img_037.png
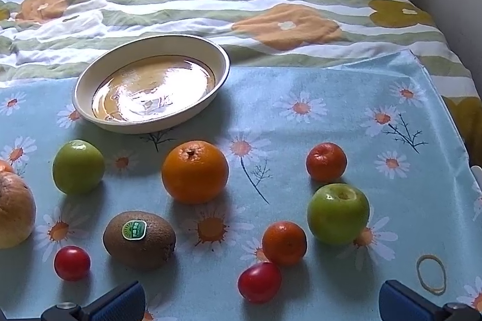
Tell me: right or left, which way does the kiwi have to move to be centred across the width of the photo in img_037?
Right
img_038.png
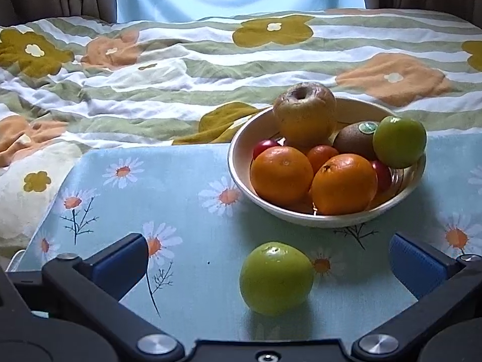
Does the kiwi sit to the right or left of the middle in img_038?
Right
